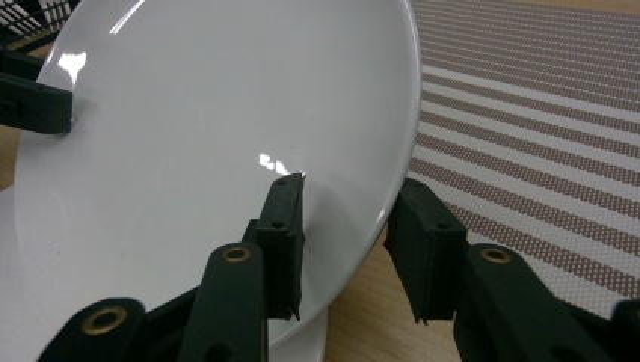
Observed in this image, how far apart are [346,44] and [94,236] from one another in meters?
0.139

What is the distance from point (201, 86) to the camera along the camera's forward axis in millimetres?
147

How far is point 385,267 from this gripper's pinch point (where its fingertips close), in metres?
0.057

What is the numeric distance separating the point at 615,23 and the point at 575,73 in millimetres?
94

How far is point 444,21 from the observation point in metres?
0.311

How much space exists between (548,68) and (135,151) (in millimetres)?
284

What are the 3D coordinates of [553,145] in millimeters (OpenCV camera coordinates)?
(138, -21, 192)

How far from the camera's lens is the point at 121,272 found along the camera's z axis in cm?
13.7

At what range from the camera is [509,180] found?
0.179 meters

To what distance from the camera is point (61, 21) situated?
0.307 m

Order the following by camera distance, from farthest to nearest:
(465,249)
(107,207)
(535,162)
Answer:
(535,162) → (107,207) → (465,249)

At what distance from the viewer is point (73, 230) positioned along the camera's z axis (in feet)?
0.501

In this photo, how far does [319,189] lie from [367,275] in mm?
72

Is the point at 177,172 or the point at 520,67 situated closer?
the point at 177,172

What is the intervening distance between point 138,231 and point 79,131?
7.6 centimetres

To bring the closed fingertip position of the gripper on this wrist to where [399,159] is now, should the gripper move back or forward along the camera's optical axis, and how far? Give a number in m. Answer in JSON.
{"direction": "back", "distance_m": 0.029}

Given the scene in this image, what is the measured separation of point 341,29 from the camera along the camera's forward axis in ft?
0.328

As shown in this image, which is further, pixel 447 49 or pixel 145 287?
pixel 447 49

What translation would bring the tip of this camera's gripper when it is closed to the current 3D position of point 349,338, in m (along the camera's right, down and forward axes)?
(0.004, 0.058, 0.021)

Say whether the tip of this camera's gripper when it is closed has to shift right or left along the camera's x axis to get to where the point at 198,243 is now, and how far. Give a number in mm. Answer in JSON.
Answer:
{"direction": "left", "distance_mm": 52}

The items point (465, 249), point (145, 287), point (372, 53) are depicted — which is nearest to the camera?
point (465, 249)

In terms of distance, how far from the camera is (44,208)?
16.0cm

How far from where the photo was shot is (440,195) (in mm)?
176

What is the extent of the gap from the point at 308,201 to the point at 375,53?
46 mm

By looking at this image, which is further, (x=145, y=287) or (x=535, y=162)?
(x=535, y=162)

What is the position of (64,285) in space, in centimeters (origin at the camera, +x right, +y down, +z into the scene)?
(-11.1, 4.6, 14.2)

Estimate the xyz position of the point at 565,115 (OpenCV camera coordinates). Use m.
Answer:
(0.158, -0.042, 0.208)
